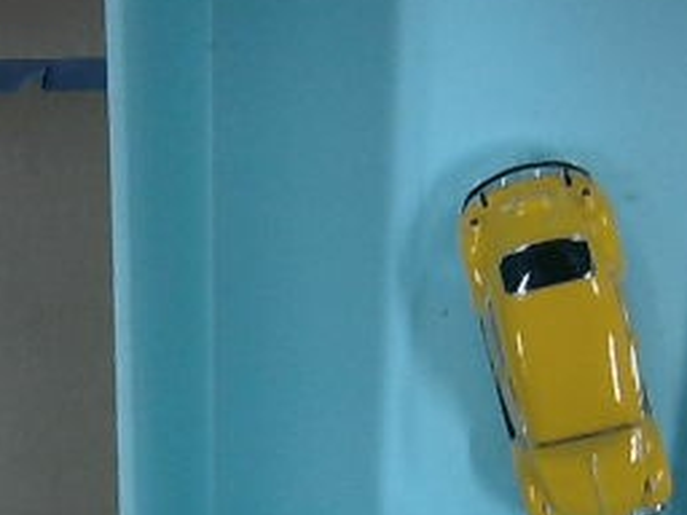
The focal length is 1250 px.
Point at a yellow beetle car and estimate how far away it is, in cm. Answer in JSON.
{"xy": [540, 237], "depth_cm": 36.7}
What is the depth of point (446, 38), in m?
0.381
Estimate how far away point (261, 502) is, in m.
0.429
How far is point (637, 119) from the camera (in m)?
0.386
